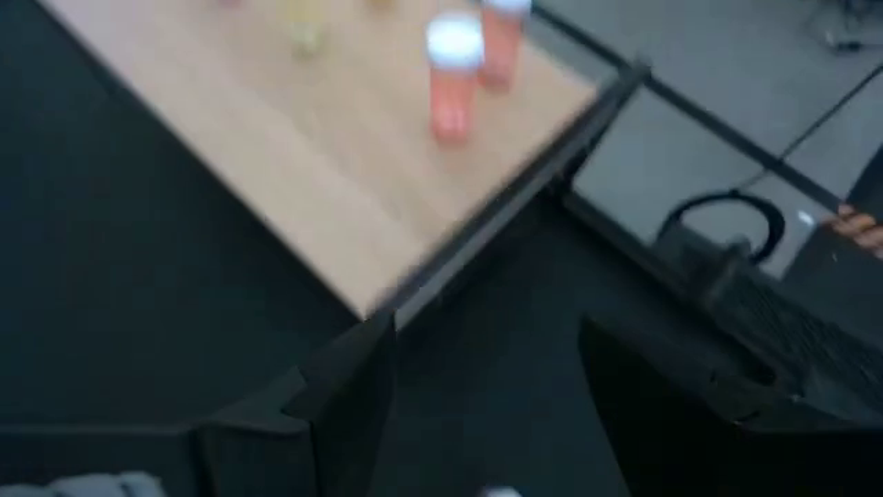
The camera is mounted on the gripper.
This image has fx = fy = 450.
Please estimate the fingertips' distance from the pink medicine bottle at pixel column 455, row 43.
Something like 14.6 centimeters.
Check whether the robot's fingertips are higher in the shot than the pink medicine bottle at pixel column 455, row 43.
No.
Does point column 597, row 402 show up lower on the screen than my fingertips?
Yes.
